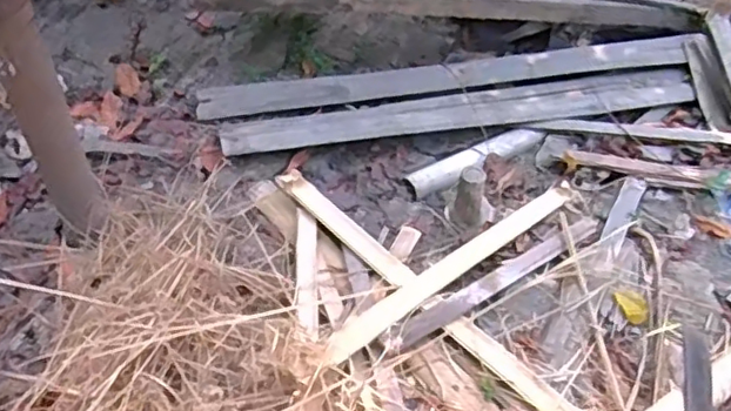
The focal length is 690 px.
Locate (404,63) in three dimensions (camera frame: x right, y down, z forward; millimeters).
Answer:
(77, -277, 1350)

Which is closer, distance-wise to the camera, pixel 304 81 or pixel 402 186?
pixel 402 186

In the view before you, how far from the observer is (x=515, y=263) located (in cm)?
98.5

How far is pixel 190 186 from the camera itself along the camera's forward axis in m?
1.033

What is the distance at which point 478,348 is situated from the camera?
88.5 centimetres

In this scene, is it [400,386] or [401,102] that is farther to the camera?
[401,102]

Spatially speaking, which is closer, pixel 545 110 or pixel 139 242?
pixel 139 242

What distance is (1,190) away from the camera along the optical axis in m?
1.065

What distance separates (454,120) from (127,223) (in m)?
0.555

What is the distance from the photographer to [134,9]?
1.352m

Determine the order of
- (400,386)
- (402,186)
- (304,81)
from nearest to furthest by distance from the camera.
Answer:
(400,386), (402,186), (304,81)

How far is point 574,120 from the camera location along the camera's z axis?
123.0 cm

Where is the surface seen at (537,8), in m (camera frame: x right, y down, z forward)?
(0.322, -0.369, 1.293)

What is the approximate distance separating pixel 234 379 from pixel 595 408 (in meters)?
0.448

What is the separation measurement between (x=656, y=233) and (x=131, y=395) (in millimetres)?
783

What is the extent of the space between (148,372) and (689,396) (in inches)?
24.07

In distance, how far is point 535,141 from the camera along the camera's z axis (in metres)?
1.202

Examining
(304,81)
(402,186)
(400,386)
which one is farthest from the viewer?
(304,81)

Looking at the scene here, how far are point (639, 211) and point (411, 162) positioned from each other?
0.371 m

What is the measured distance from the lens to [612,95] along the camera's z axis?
127.0cm

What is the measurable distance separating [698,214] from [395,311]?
0.547 meters

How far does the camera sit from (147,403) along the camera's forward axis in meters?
0.782

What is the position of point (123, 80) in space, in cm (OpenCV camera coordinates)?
(-43.3, -22.5, 123.9)
